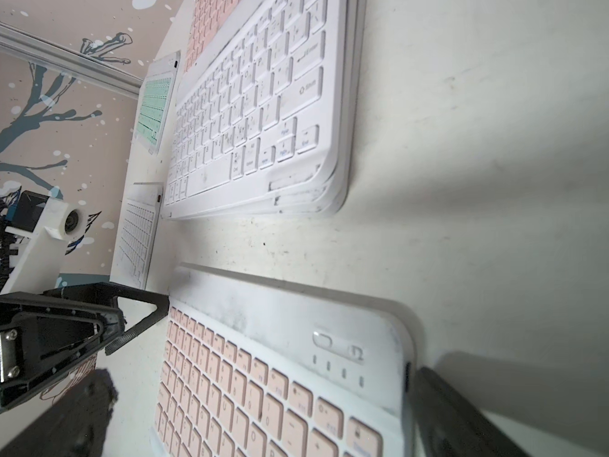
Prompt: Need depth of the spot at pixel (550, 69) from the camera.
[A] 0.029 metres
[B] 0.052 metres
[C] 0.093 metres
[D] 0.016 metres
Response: [C]

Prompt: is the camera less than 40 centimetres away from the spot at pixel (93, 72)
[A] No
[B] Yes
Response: [A]

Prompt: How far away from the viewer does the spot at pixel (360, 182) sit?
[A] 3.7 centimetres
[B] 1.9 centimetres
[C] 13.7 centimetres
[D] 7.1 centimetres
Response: [C]

